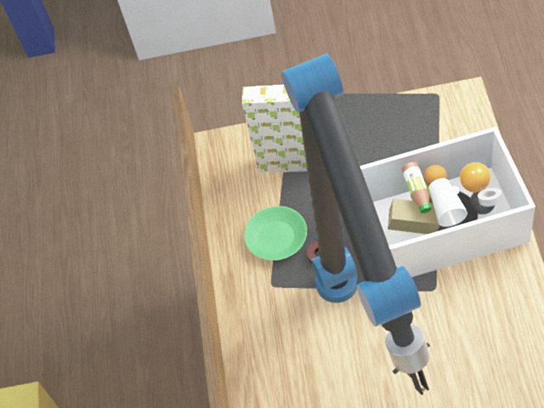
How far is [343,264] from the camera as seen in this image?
2.603 m

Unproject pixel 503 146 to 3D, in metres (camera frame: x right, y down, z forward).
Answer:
(0.591, -0.146, 2.696)

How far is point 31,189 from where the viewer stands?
415.1 centimetres

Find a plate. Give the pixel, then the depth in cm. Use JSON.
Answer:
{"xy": [275, 233], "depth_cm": 284.0}

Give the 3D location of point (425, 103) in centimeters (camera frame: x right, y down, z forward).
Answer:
(43.8, -28.8, 301.8)

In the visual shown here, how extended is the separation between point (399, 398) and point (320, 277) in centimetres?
34.9

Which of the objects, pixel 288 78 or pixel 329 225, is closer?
pixel 288 78

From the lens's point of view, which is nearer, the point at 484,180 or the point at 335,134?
the point at 335,134

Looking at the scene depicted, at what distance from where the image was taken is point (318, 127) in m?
1.936

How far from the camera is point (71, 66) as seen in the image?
4479mm

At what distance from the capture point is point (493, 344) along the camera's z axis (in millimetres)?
2587

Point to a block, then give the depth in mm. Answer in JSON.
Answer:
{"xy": [411, 218], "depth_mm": 2681}

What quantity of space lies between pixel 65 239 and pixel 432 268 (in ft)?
5.774

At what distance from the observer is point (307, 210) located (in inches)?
113.07

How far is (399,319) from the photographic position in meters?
1.927

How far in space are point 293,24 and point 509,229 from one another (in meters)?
2.041

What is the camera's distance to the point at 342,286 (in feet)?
8.808

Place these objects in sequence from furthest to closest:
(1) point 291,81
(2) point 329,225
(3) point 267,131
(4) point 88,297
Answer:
(4) point 88,297 → (3) point 267,131 → (2) point 329,225 → (1) point 291,81

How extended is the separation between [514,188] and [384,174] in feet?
1.095
